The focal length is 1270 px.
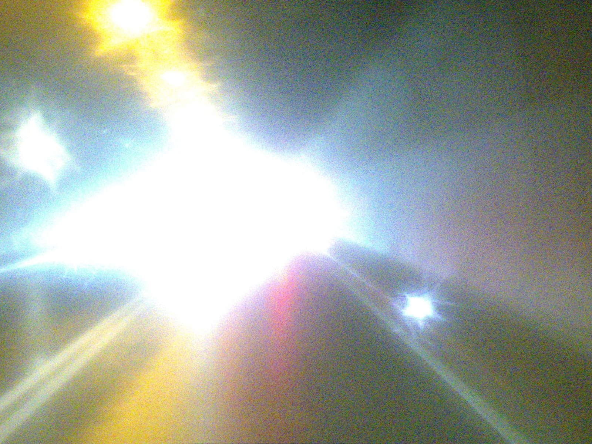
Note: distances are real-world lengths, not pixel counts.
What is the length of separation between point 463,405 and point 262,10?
16.4m

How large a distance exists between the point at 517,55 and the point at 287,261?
61.1ft

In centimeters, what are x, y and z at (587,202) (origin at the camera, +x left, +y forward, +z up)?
(-303, 1321, 20)

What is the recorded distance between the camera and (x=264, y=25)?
990 inches

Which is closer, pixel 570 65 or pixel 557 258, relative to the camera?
pixel 570 65

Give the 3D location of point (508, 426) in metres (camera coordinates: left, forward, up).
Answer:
(-1.52, 9.08, -1.45)

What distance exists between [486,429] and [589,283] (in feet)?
13.6

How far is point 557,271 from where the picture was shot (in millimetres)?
14257

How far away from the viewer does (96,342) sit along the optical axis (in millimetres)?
14351

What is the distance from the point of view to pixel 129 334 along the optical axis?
15.2m

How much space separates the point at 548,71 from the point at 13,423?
822 centimetres

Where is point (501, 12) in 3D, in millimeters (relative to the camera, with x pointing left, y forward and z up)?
(-2643, 16324, 2677)

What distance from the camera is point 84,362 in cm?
1264

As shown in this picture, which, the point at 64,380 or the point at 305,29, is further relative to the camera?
the point at 305,29

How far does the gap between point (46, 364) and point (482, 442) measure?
4170 mm

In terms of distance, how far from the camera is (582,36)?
41.1 ft

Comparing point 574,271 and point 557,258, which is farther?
point 557,258

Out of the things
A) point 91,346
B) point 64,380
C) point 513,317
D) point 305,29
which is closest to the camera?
point 64,380

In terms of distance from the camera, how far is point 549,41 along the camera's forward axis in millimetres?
14330

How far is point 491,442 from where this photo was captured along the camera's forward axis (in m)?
8.43

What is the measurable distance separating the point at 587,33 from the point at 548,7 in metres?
1.53

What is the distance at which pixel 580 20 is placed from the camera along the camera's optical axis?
12.7 m

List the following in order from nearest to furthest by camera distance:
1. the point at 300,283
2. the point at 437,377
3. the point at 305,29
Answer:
the point at 437,377
the point at 305,29
the point at 300,283
